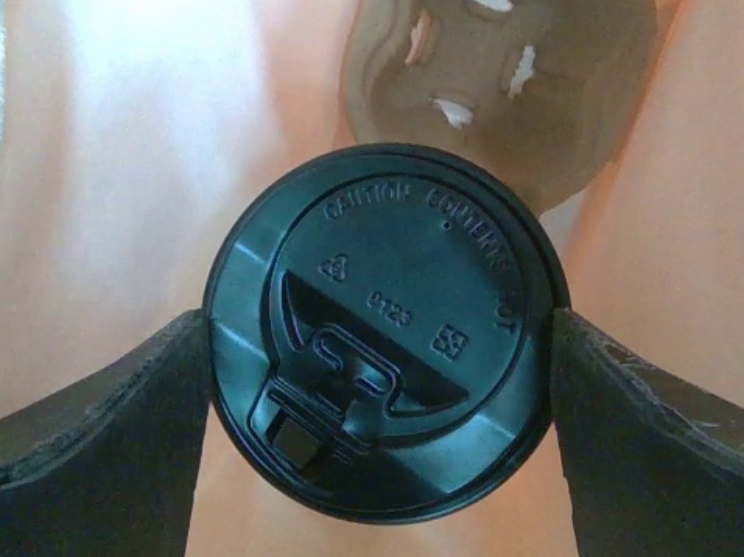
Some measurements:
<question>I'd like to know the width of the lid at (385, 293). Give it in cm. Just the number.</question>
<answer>7.1</answer>
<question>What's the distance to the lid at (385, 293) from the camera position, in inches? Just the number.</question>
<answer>5.4</answer>
